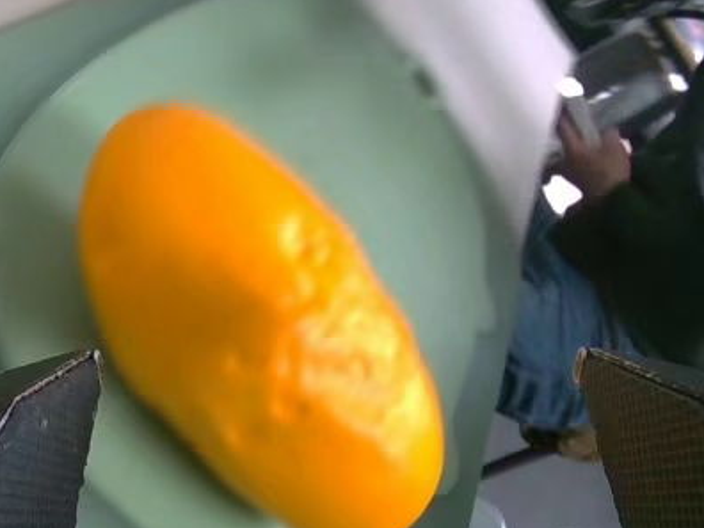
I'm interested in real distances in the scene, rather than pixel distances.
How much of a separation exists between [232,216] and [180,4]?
138 mm

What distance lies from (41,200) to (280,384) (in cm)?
7.7

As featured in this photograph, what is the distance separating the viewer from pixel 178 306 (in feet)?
0.427

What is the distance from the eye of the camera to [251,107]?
24.5 cm

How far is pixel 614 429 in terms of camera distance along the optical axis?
0.098 m

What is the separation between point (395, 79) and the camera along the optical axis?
1.148 feet

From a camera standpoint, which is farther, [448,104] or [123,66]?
[448,104]

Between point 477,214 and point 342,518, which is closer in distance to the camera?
point 342,518

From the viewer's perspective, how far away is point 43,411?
0.248 feet

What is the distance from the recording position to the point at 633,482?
0.092 metres

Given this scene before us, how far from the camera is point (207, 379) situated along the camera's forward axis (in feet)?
0.431

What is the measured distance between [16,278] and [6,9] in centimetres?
8.2

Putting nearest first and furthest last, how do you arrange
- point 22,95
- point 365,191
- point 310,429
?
1. point 310,429
2. point 22,95
3. point 365,191

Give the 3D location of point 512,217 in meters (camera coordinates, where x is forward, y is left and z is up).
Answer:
(0.391, -0.086, 0.024)

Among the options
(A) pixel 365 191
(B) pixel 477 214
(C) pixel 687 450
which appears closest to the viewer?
(C) pixel 687 450

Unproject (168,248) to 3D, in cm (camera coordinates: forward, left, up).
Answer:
(12.9, 3.4, 0.3)

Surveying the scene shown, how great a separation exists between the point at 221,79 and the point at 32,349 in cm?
12.7

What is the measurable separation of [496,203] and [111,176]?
279 mm

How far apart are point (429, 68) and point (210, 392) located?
298 millimetres

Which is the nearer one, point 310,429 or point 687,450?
point 687,450

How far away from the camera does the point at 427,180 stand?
0.329 metres

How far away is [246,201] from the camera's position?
134mm

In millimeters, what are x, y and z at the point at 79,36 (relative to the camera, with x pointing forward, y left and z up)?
(196, 77, 65)
